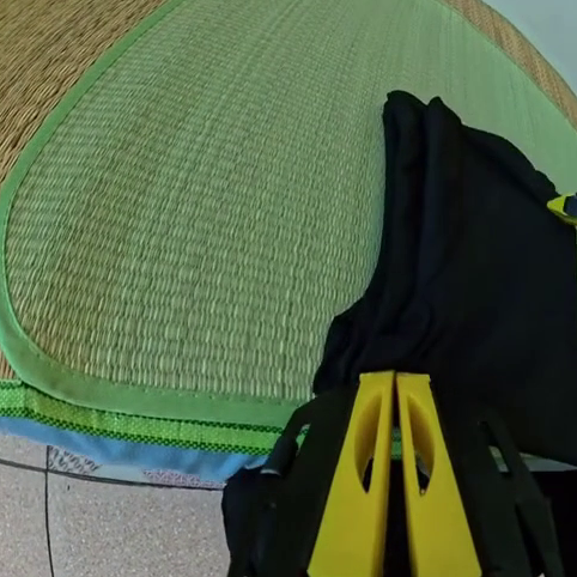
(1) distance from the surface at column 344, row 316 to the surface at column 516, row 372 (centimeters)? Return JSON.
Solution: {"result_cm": 23.9}
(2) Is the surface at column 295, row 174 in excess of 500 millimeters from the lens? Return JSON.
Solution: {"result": false}
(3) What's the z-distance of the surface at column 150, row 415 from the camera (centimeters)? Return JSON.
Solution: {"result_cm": 22.1}
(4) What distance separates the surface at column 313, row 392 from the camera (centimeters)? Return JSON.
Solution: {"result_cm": 24.8}
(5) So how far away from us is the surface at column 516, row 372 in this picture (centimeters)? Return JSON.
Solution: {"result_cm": 33.4}
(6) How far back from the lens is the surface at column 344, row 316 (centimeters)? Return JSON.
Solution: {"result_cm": 29.1}
